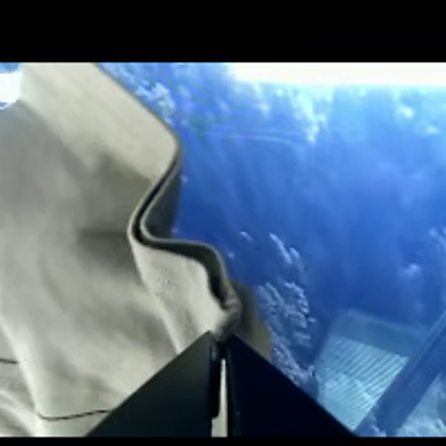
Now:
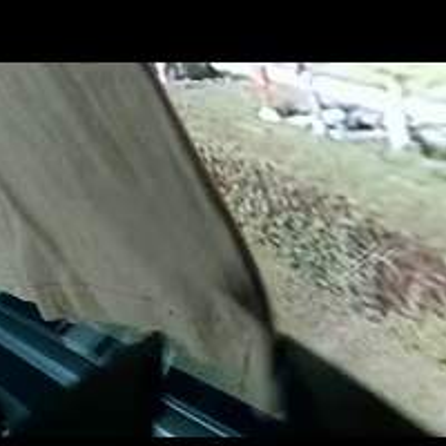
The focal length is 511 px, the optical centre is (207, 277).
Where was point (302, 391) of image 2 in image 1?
on the gripper
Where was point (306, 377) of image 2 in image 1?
on the gripper
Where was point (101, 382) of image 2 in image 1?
on the gripper
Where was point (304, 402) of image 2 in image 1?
on the gripper
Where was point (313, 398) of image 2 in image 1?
on the gripper
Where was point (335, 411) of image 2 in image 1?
on the gripper
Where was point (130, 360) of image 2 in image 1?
on the gripper
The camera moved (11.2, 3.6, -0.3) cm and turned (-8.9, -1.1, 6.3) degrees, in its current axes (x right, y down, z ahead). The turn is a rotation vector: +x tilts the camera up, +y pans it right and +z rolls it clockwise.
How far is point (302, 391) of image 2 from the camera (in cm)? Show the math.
In image 1: it moves with the camera, so can't triangulate
Depth ≈ 12.7 cm
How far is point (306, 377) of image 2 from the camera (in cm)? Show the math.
In image 1: it moves with the camera, so can't triangulate
Depth ≈ 12.7 cm
